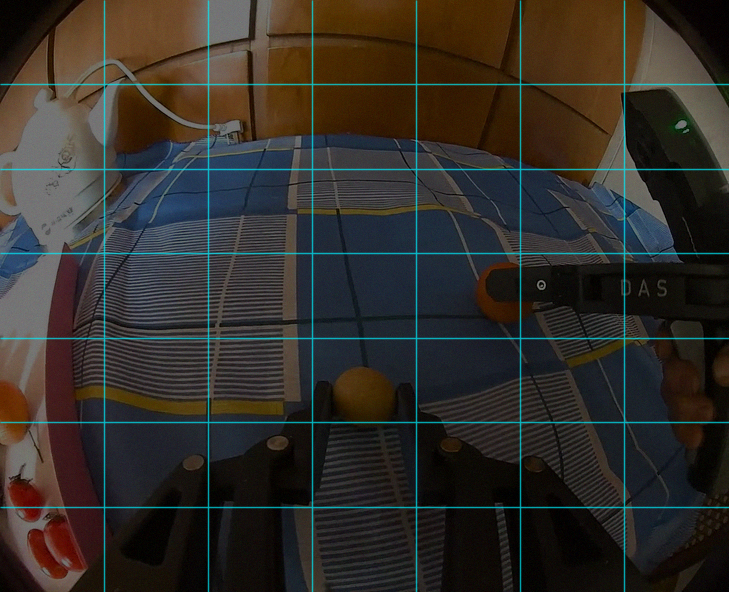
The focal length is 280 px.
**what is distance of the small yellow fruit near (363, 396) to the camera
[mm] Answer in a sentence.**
I'd estimate 107 mm.

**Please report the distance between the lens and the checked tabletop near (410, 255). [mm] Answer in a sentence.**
That's 192 mm.

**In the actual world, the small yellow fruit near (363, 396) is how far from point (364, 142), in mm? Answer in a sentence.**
They're about 340 mm apart.

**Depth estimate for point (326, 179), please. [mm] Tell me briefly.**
Roughly 245 mm from the viewpoint.

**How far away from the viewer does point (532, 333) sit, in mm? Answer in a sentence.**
I'd say 163 mm.

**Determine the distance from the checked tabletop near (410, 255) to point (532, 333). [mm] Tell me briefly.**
roughly 101 mm

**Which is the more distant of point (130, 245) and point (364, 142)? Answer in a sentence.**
The more distant is point (364, 142).

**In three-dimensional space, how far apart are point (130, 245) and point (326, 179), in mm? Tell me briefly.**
Somewhere around 189 mm.

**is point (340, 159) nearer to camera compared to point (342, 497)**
no

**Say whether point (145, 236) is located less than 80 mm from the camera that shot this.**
no

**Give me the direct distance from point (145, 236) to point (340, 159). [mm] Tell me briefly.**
About 217 mm, straight-line.

